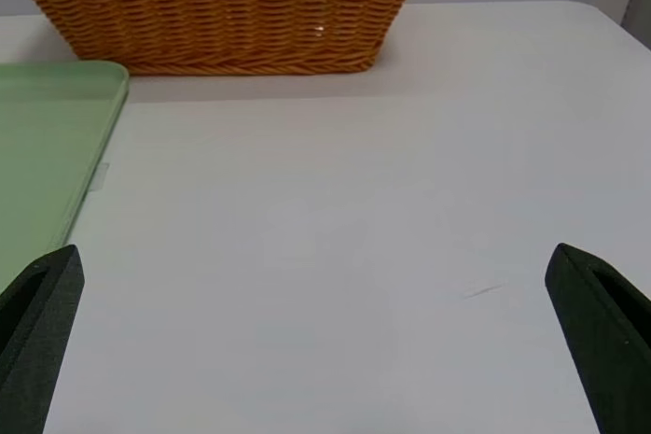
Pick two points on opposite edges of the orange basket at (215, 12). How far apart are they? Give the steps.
True size ~ 24.2 cm
Edges: (44, 13), (396, 13)
Apparent size = 396 - 44 = 352 px
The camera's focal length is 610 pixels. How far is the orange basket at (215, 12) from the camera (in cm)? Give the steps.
Depth = focal length * true size / apparent size = 610 * 24.2 / 352 = 41.9 cm
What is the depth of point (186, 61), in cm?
44.7
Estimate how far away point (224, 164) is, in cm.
36.1
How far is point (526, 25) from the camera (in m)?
0.520
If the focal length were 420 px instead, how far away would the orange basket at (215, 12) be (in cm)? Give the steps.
Depth = focal length * true size / apparent size = 420 * 24.2 / 352 = 28.9 cm
